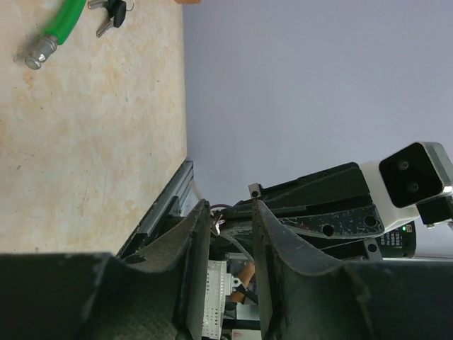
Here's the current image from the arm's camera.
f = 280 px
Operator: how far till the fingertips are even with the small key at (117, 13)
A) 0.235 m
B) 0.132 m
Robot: A)
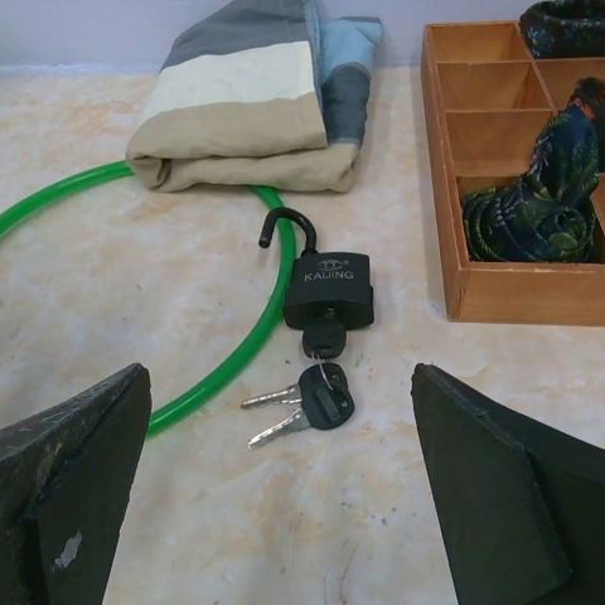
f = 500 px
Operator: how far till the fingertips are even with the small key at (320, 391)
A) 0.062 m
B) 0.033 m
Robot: A)
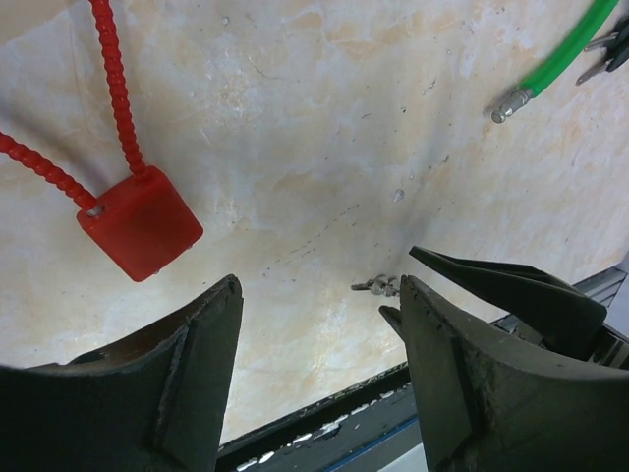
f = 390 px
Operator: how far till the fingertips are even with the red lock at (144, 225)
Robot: 0.012 m
